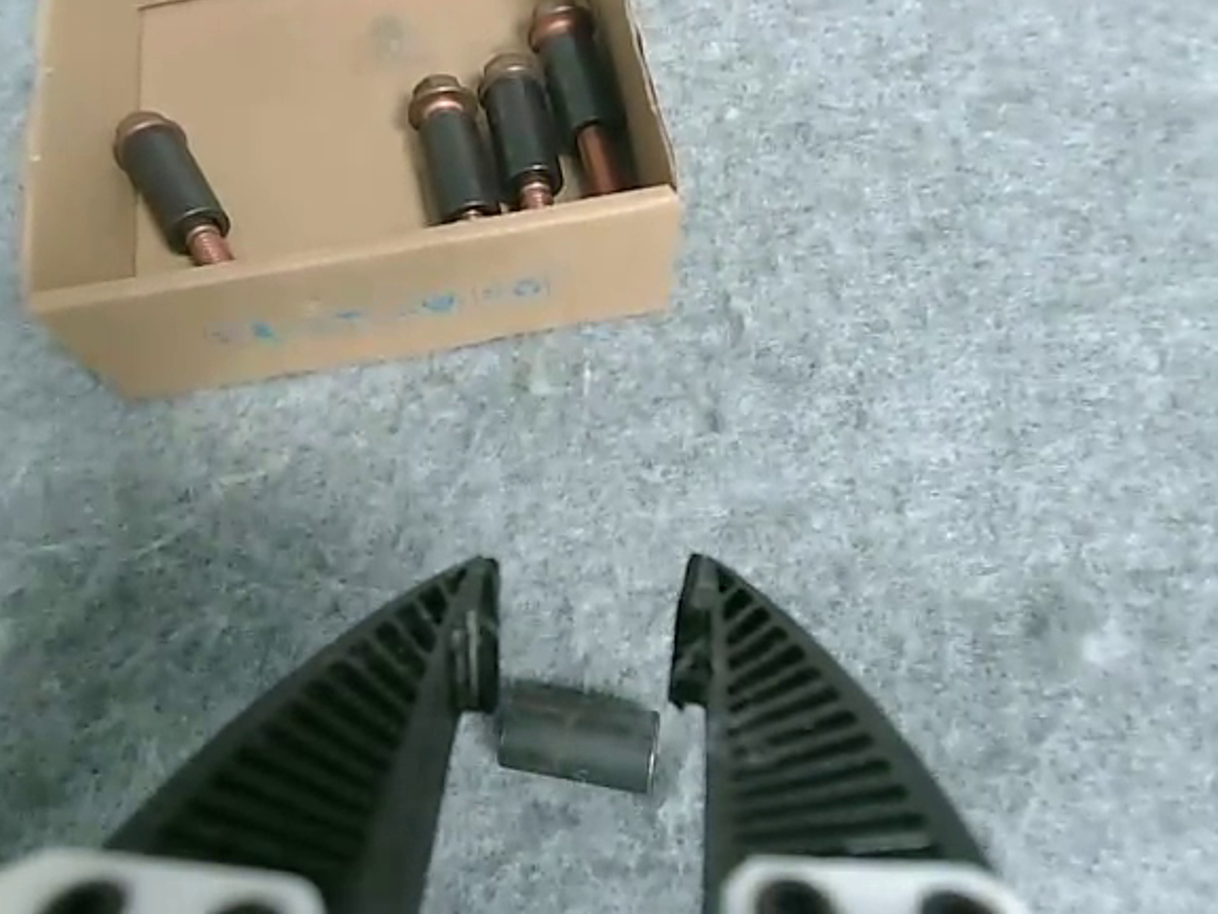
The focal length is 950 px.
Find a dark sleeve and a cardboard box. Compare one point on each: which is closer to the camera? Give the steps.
Dark sleeve: at (580, 737), depth ≈ 20.7 cm
Cardboard box: at (352, 301), depth ≈ 23.2 cm
Comparison: 20.7 < 23.2
Closer: dark sleeve
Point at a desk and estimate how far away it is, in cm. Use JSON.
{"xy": [965, 322], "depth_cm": 25.9}
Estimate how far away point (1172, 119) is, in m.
0.284
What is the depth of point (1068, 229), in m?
0.269
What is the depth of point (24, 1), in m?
0.327
